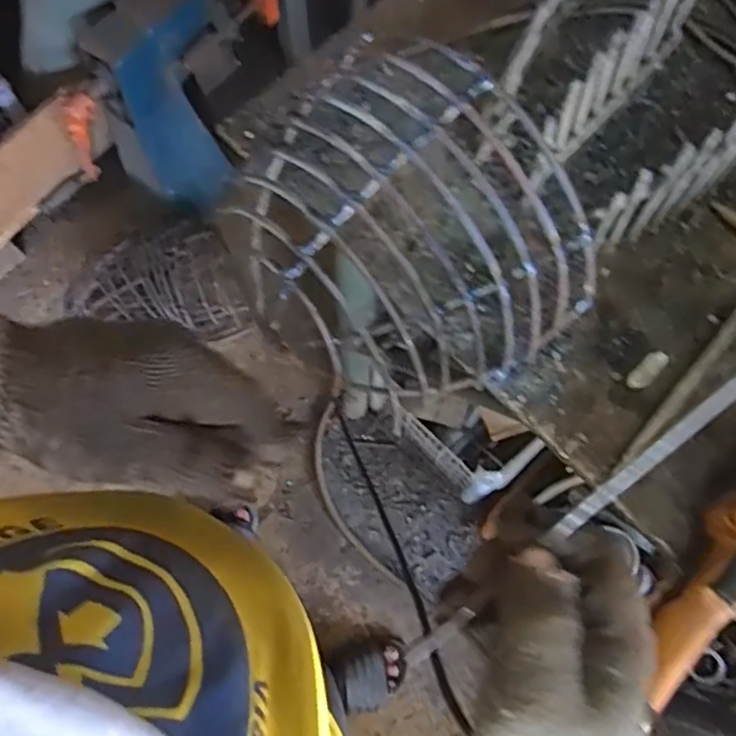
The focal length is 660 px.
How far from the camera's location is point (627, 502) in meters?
0.431

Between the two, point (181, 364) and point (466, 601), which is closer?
point (466, 601)

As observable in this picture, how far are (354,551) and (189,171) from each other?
0.810m

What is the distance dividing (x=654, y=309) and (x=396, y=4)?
312 millimetres

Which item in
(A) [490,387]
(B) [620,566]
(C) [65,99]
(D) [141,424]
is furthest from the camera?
(C) [65,99]

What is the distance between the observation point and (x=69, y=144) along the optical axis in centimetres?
127.2

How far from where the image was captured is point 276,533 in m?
1.269

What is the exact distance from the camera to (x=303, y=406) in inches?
53.24

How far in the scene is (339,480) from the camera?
130.4 cm

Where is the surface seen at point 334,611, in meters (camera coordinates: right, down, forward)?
(-0.063, 0.455, 1.227)

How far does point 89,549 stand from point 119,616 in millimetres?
36

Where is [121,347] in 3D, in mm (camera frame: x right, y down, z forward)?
(-113, -9, 306)

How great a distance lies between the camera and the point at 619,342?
460 mm

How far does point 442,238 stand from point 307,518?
909 millimetres

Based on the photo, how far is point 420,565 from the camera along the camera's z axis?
1.238m

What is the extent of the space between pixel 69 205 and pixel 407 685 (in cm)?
122.4

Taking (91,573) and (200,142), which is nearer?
(91,573)

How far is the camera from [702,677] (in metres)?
1.092

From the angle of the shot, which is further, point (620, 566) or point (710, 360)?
point (710, 360)

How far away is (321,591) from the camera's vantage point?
4.058 ft

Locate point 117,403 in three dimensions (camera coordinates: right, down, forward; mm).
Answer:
(-112, 16, 298)

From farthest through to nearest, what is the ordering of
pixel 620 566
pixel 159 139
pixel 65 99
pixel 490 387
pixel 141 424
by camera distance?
pixel 159 139 → pixel 65 99 → pixel 490 387 → pixel 141 424 → pixel 620 566

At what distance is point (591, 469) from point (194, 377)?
0.864 ft
